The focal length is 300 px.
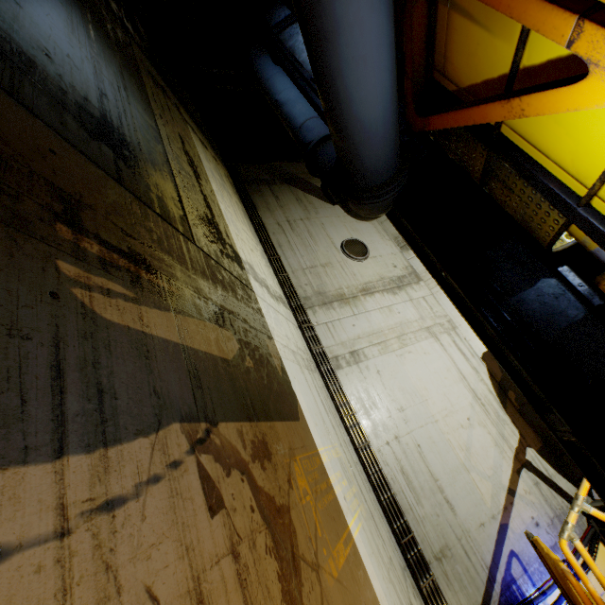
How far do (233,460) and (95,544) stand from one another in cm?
102

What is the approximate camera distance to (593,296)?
82.7 inches

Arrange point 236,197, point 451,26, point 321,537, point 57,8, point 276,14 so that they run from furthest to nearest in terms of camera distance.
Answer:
point 236,197 → point 276,14 → point 57,8 → point 321,537 → point 451,26

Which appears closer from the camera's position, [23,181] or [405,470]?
[23,181]

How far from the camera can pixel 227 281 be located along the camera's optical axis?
3779 mm

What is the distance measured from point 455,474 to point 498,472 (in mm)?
971

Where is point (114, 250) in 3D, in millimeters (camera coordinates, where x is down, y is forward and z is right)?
(-340, 1995, -1238)

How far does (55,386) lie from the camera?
119 cm

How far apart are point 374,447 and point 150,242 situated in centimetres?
506

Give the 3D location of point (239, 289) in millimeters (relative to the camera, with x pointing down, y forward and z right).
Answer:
(-171, 4062, -844)

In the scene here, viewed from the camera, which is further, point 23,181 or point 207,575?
point 23,181

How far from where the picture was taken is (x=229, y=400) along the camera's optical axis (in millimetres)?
2344

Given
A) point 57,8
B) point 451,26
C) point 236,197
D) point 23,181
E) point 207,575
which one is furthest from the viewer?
point 236,197

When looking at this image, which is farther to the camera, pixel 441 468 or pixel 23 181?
pixel 441 468

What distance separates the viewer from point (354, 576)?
2756 millimetres

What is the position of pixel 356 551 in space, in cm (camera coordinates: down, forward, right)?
(256, 311, 56)

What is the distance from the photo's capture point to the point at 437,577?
15.2 feet

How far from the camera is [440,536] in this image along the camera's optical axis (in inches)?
195

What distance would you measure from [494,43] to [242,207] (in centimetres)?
710

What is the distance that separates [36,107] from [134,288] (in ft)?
4.56

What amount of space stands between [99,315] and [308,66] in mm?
4248

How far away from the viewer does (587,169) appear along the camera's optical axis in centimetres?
145

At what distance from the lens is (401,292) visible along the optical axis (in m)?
7.94
